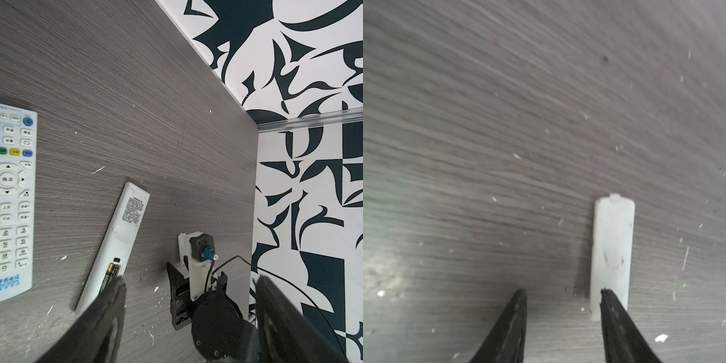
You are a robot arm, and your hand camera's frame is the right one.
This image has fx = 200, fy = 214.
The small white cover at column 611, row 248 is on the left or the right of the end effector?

right

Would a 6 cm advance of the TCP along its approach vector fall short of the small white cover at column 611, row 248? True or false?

false

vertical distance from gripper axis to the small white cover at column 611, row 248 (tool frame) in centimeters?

0.6 cm up

